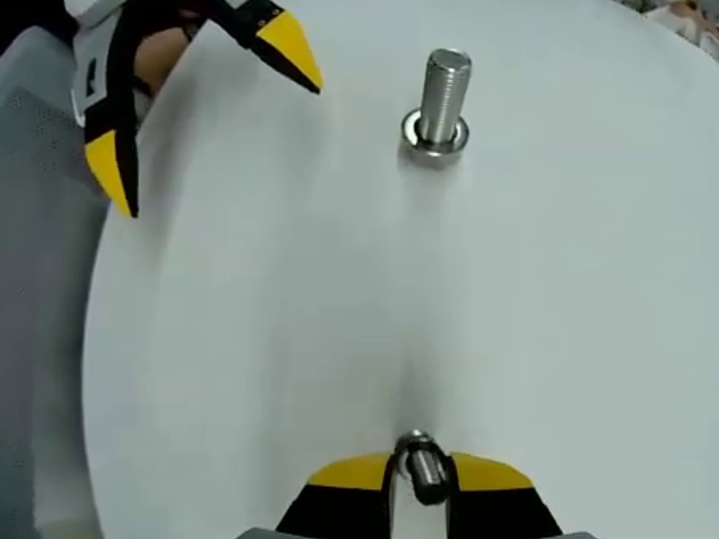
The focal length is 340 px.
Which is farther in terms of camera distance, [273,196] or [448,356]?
[273,196]

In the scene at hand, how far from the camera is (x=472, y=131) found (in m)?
0.18

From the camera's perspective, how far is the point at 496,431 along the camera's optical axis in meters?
0.14

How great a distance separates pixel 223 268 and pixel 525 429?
17.3cm

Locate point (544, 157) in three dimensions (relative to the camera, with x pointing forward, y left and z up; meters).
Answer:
(0.177, -0.109, 0.072)

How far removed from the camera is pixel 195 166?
194mm

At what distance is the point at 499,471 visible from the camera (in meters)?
0.08

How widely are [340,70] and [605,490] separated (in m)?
0.31

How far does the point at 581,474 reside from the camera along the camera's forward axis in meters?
0.12

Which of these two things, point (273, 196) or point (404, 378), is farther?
point (273, 196)

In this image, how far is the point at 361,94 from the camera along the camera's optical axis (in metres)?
0.20

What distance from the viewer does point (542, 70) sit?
202mm

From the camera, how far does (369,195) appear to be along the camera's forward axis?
6.90 inches

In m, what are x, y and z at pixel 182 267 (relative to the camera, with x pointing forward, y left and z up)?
(0.173, 0.101, 0.004)

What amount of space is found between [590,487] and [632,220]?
16.2 centimetres

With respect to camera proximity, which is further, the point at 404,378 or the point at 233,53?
the point at 233,53

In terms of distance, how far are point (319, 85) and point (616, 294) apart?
0.630 ft
